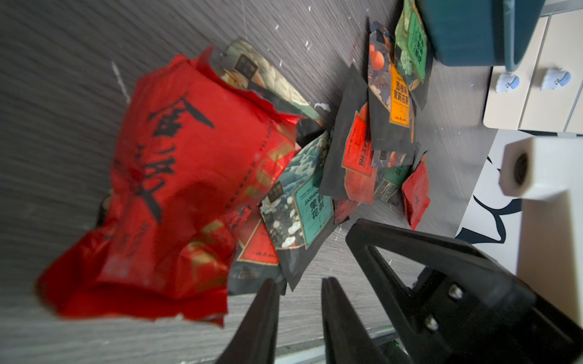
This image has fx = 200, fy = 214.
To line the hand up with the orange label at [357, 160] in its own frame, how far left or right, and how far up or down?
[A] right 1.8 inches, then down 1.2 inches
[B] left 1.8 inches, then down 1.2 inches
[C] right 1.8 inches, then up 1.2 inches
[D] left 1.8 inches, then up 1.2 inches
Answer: [C]
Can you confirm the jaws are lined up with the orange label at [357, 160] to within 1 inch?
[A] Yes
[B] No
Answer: [B]
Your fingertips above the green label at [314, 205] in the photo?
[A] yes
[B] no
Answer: [B]
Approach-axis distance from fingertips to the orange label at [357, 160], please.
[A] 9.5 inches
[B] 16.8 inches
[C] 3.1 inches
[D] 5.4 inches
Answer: [C]
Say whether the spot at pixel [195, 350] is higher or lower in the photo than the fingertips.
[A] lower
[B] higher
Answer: [A]
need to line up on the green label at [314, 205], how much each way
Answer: Right 0.5 inches, then up 0.4 inches
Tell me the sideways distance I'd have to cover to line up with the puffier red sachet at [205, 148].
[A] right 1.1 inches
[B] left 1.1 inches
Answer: [B]
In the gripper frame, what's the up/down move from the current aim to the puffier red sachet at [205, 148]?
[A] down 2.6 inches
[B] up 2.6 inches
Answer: [B]
